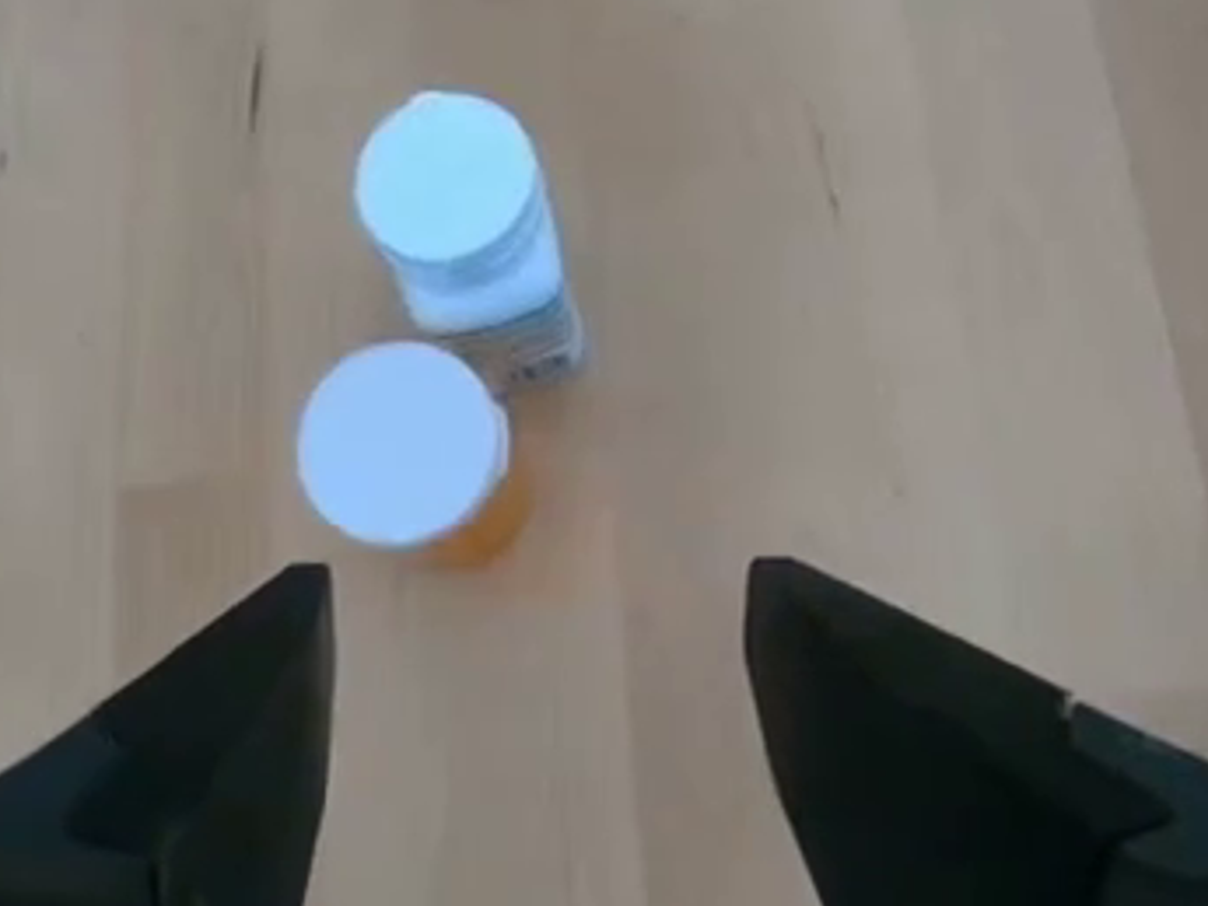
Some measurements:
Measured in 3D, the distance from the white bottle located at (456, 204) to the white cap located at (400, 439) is 5 cm.
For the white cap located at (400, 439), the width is 5 cm.
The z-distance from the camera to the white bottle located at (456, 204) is 24 cm.
